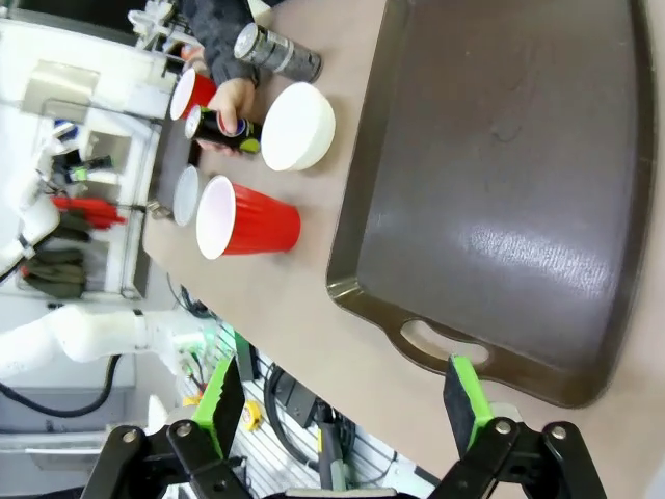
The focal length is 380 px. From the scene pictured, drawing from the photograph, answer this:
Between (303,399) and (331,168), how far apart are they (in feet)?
1.38

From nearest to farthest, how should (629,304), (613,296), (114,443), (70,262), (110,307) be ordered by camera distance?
(114,443) < (629,304) < (613,296) < (70,262) < (110,307)

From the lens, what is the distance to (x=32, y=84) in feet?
7.80

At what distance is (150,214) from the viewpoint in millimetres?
989

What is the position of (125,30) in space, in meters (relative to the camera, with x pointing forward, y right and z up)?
(2.743, -1.987, 2.155)

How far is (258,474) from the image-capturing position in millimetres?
777

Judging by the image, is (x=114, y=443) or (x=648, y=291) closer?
(x=114, y=443)

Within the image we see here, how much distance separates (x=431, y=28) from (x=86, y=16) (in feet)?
12.44

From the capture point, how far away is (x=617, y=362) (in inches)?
8.24

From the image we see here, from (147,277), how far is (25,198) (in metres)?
3.28

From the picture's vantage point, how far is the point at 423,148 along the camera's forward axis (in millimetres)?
349

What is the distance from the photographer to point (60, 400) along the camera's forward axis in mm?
3241

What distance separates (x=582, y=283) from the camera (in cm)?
23.6

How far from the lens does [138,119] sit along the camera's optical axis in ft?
10.24

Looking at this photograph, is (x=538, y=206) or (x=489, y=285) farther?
(x=489, y=285)

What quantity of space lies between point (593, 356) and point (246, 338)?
465 mm

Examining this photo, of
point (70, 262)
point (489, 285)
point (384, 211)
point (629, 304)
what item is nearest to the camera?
point (629, 304)

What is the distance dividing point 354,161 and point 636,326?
30.3cm

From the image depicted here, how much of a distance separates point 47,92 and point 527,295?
12.708 ft

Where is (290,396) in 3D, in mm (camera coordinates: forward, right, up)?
(681, -82, -266)

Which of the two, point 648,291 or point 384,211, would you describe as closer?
point 648,291

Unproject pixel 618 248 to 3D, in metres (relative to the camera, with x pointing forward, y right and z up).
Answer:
(0.217, 0.205, 0.006)

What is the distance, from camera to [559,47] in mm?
246
